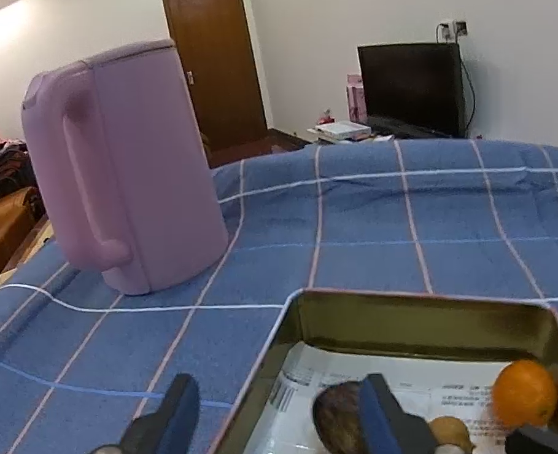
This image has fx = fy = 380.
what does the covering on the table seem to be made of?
woven cloth
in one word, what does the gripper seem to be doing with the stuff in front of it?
picking
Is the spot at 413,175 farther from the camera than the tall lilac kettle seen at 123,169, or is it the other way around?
spot at 413,175
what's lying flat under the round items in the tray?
a printed sheet of paper
